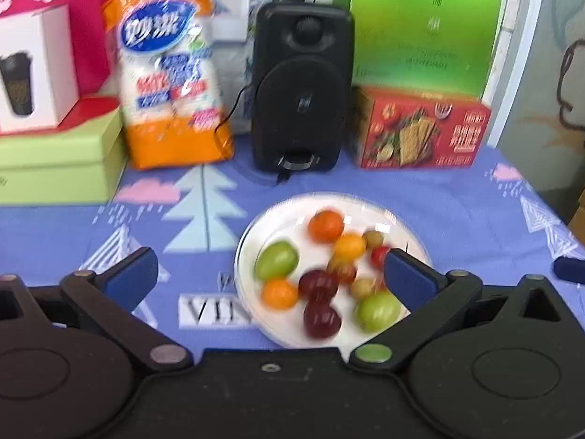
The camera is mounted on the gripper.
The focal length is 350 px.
Operator: the depth at the white plate at (284, 221)?
Robot: 384 millimeters
Operator: What's the minimum gripper opening that fits around the orange at (279, 293)?
Robot: 32 millimeters
Operator: distance from the white plate at (284, 221) to the orange at (279, 293)?
Robot: 102 millimeters
